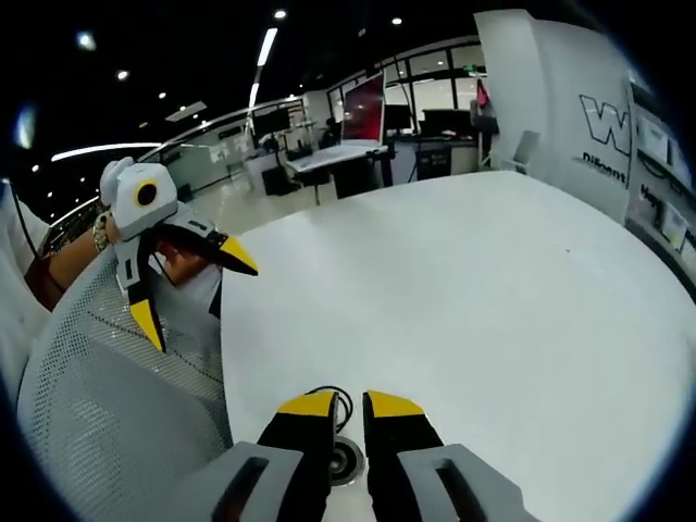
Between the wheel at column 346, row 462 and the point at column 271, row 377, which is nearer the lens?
the wheel at column 346, row 462
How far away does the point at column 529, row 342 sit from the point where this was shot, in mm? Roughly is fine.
about 188 mm
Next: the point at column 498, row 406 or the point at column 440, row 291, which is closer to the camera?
the point at column 498, row 406
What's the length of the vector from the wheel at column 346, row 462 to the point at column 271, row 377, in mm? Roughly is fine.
about 117 mm
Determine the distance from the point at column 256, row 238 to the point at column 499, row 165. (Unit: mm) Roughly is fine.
about 2125 mm
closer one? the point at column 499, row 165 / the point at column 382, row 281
the point at column 382, row 281
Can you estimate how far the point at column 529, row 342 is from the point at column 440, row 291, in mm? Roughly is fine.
about 128 mm
